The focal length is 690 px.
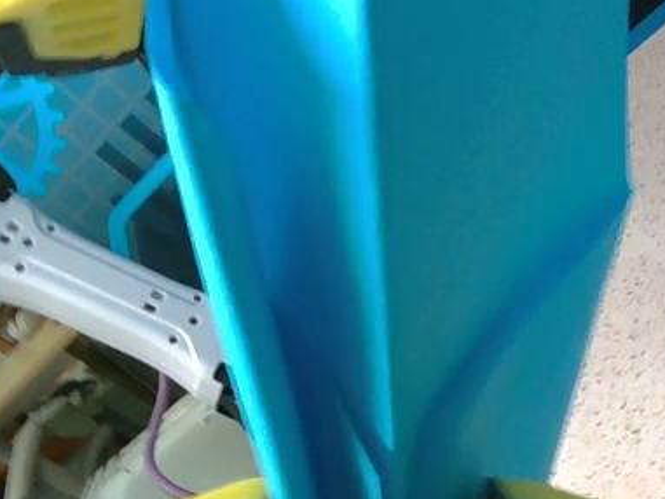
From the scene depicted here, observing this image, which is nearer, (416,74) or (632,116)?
(416,74)

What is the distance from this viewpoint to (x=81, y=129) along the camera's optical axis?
73.0cm

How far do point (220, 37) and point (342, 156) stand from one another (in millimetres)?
20

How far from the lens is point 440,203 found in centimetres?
7.5

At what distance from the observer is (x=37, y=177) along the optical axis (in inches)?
29.60

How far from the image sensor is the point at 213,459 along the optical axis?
708 millimetres

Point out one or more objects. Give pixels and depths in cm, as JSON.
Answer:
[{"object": "folded paper", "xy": [411, 129], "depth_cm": 7.0}]

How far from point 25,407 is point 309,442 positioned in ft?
8.340

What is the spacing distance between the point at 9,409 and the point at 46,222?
6.296 feet

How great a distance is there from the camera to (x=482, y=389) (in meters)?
0.087

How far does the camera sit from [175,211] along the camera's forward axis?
0.786 meters

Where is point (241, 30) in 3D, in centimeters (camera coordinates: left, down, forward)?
(1.0, -2.3, 7.3)

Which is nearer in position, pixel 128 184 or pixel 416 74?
pixel 416 74

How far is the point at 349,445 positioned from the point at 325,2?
4.8cm

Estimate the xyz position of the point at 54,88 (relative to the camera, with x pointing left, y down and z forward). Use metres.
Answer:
(0.278, -0.162, 0.705)

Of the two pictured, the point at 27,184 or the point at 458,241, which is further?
the point at 27,184

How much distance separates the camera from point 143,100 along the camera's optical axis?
2.360 ft

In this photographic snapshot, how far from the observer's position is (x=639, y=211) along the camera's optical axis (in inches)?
19.34
